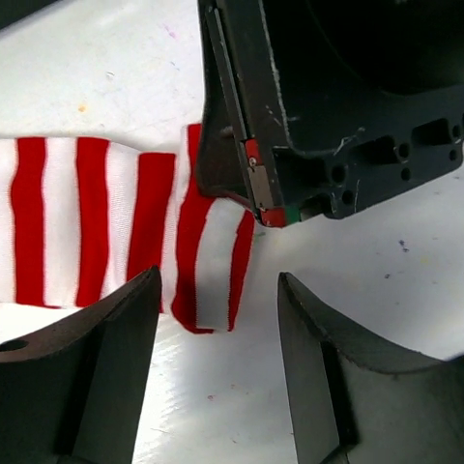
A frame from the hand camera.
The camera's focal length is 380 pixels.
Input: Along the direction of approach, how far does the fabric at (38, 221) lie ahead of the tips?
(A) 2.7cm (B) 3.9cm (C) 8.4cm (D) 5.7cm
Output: (B)
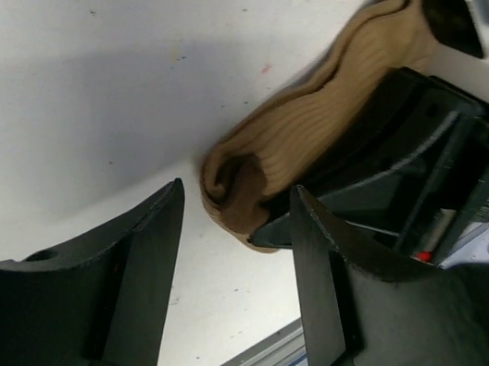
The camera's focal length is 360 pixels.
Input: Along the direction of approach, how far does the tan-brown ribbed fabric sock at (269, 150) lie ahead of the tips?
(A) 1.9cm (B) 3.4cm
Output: (B)
